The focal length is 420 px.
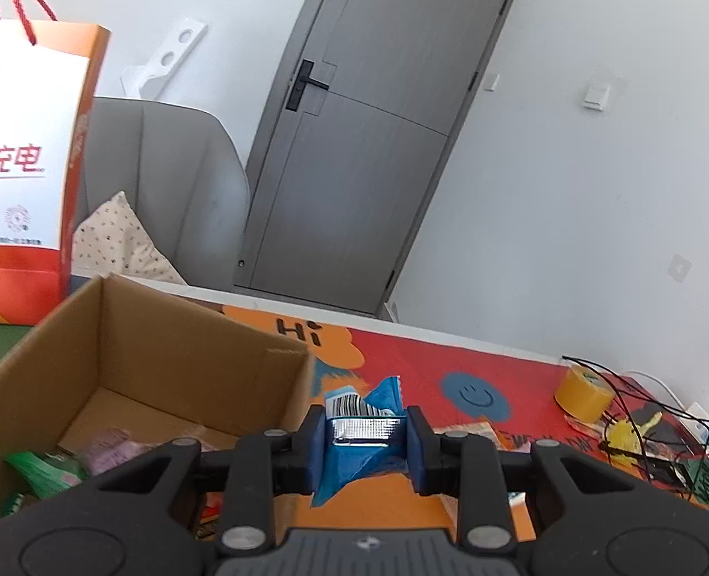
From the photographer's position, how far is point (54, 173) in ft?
0.833

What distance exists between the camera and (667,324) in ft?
2.379

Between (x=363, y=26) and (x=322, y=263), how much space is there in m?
1.121

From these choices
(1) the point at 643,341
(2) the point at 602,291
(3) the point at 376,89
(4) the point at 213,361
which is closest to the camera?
(4) the point at 213,361

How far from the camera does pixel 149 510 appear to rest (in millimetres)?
60

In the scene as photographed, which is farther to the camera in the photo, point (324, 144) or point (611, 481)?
point (324, 144)

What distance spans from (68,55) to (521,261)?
1.294 m

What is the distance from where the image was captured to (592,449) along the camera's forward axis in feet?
1.414

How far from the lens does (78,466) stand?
0.550 ft

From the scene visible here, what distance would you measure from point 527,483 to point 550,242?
120.8 centimetres

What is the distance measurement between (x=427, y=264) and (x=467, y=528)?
183.7 cm

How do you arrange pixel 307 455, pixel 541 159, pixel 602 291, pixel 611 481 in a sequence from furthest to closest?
pixel 541 159, pixel 602 291, pixel 307 455, pixel 611 481

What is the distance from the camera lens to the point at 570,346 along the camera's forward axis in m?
0.996

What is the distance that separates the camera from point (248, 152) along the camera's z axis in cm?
169.1

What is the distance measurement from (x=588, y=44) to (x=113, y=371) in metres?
1.533

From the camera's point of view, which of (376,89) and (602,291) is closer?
(602,291)

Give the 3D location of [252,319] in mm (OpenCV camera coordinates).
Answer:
(-111, 33, 448)

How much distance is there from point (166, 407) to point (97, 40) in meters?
0.279

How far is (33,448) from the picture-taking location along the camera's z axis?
17.0 centimetres

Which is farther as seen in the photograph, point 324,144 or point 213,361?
point 324,144

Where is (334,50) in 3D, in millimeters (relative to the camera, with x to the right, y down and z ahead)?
(-88, -1005, 1561)

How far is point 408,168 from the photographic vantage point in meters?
1.877

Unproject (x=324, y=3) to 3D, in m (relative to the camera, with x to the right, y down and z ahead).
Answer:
(-0.134, -1.193, 1.453)
